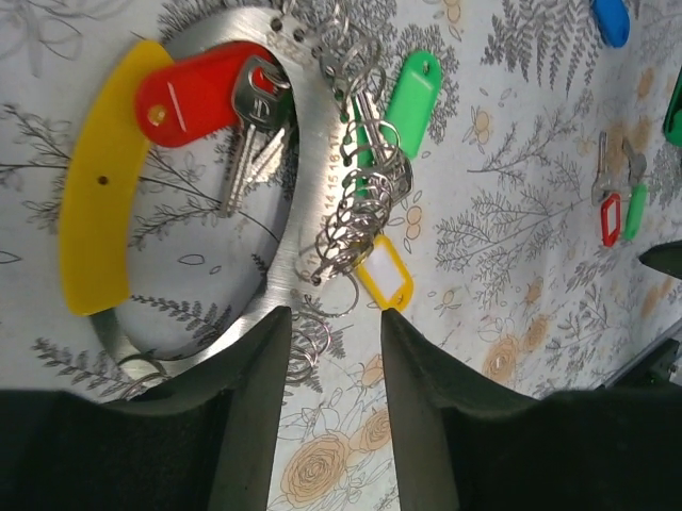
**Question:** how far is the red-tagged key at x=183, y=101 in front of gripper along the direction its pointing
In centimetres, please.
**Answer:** 2.8 cm.

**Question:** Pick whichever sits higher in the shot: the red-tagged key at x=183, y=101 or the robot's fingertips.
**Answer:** The red-tagged key at x=183, y=101.

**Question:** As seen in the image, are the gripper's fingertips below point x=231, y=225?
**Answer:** Yes.

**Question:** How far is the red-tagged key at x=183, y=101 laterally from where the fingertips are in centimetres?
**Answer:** Left 4.1 cm.

